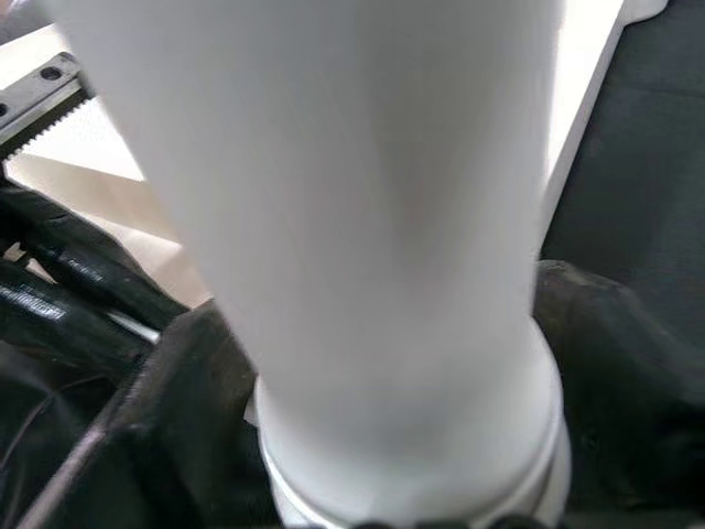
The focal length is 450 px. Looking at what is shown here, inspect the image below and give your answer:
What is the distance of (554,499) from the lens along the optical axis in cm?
6.1

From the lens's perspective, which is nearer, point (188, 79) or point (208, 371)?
point (188, 79)

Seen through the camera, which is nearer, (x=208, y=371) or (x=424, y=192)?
(x=424, y=192)

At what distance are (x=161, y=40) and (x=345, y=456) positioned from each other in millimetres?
51

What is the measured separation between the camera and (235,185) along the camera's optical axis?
46 millimetres

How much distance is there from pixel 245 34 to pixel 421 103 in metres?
0.016

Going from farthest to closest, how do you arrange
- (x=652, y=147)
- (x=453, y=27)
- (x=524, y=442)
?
(x=652, y=147) > (x=524, y=442) > (x=453, y=27)

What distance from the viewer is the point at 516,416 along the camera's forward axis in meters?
0.057

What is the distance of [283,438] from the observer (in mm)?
62

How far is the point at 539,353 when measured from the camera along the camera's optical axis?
0.195 ft

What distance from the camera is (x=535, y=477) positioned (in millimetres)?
60

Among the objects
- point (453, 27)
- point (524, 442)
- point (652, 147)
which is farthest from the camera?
point (652, 147)

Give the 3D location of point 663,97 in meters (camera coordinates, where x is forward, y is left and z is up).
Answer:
(0.251, -0.175, 0.091)

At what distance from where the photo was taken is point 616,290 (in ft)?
0.223

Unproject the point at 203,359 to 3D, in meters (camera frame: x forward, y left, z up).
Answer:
(0.066, 0.022, -0.015)

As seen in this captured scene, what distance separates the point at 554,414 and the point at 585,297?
0.061ft

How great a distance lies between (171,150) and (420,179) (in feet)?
0.086

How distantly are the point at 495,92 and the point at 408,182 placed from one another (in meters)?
0.012

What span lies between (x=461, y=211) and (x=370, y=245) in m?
0.010

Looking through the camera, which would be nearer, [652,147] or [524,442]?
[524,442]

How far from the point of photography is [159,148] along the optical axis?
0.047 meters

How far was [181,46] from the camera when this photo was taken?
0.040 m

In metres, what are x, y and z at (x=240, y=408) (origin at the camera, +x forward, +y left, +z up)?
(0.070, 0.018, -0.024)
